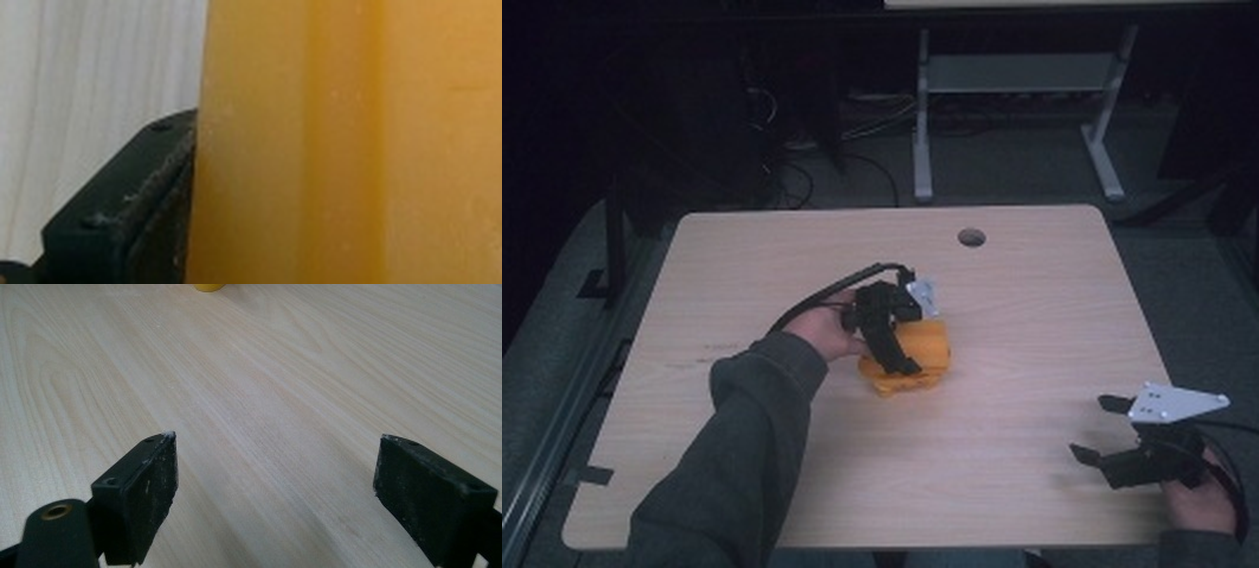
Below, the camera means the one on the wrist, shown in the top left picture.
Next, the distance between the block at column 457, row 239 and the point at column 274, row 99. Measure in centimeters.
2.9 cm.
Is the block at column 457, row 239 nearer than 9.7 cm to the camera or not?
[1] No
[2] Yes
2
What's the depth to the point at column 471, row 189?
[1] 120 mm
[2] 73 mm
2
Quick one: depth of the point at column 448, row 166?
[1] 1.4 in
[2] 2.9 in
2
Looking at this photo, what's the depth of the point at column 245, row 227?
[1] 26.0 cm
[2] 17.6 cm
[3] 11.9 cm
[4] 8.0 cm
4
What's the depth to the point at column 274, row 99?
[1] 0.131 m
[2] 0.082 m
2
